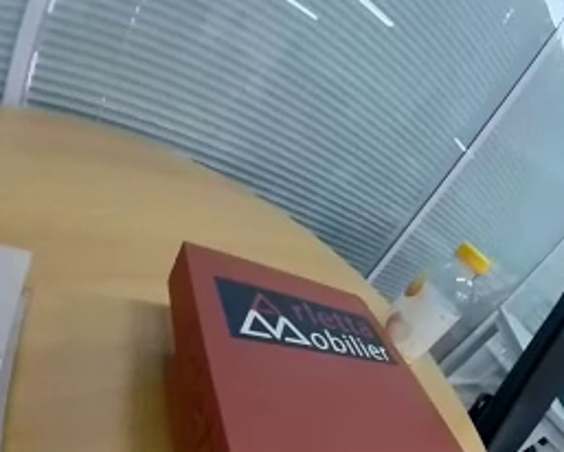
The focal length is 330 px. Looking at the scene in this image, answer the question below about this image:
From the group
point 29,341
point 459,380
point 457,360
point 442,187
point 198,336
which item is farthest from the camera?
point 459,380

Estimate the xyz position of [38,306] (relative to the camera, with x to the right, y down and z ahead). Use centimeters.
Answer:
(-16.6, 4.3, 19.3)

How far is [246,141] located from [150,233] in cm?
47.6

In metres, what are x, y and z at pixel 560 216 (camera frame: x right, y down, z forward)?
(1.331, -0.143, 1.391)

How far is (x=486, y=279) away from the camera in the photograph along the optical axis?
4.687ft

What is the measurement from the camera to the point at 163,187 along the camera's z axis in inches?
19.24

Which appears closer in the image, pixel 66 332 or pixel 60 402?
pixel 60 402

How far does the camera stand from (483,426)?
407mm

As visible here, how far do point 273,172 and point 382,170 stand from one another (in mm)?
317

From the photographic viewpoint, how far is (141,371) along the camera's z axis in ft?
0.619

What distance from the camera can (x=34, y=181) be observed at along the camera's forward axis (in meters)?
0.335

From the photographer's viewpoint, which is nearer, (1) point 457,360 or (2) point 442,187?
(2) point 442,187

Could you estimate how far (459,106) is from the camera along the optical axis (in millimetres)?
913

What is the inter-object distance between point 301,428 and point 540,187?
154.5 cm

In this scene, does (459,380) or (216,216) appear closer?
(216,216)

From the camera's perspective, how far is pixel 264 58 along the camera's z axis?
705 mm

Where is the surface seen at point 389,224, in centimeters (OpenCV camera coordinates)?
(34.1, -1.3, 106.3)

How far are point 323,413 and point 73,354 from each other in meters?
0.156

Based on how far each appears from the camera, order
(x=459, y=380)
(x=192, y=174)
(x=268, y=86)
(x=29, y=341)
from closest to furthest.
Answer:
(x=29, y=341), (x=192, y=174), (x=268, y=86), (x=459, y=380)

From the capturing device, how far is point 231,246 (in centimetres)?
42.5

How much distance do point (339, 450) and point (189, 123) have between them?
0.710m

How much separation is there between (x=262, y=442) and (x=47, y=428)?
118mm

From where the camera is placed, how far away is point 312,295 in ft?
0.771
